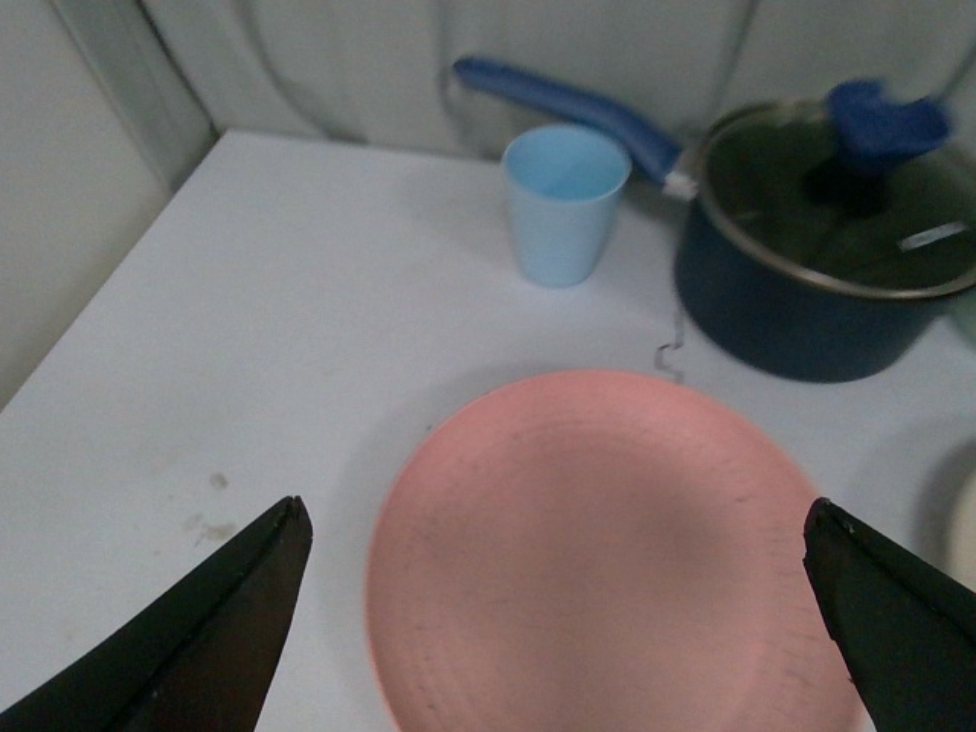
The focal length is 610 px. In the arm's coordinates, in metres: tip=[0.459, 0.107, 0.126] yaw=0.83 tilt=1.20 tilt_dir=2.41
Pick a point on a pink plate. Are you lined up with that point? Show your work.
Pink plate: pixel (587, 549)
Where the gripper would land, going straight down: (500, 726)
Gap right in the picture: about 0.044 m
Gap up in the picture: about 0.079 m
Picture right, in the arm's axes = (cos(yaw), sin(yaw)) = (cos(0.83), sin(0.83)) = (0.675, 0.738)
Picture up, in the arm's axes = (-sin(yaw), cos(yaw)) = (-0.738, 0.675)
Move = gap right * picture right + gap up * picture up = 0.044 * (0.675, 0.738) + 0.079 * (-0.738, 0.675) = (-0.029, 0.086) m
Goal = tip + move = (0.459, 0.107) + (-0.029, 0.086) = (0.430, 0.193) m
Length of the move = sqrt((-0.029)^2 + 0.086^2) = 0.091 m
Lined up (within 0.02 m)? 0.091 >= 0.02, so no
